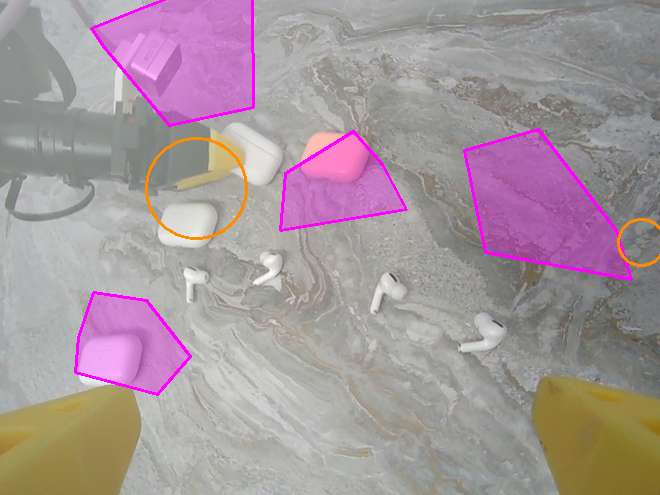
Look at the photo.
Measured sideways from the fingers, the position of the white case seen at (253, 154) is 7 centimetres left.
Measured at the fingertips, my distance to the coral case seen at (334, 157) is 28 centimetres.
